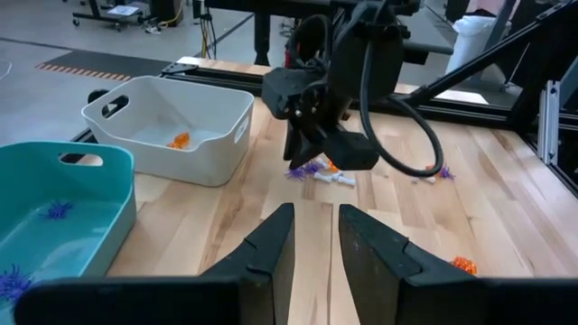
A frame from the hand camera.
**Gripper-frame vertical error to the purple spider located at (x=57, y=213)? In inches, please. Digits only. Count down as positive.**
4.2

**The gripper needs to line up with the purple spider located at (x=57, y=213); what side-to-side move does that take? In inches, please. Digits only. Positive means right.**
-10.8

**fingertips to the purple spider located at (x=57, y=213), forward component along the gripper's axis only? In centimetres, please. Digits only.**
19.0

